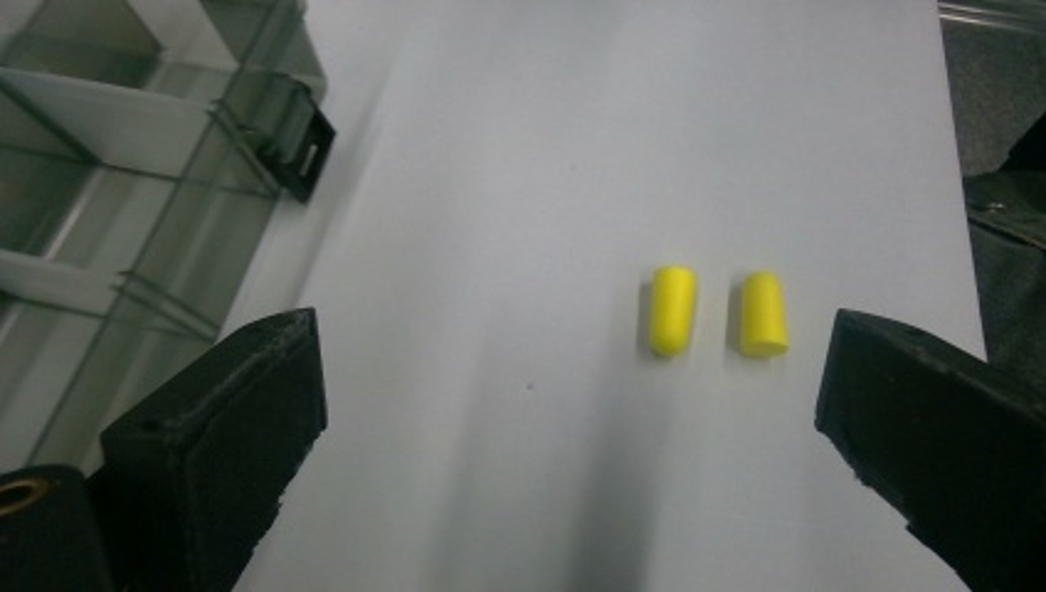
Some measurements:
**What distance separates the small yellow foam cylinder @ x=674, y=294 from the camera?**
151 millimeters

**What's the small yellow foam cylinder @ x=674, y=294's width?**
11 millimeters

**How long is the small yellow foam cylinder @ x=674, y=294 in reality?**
25 millimeters

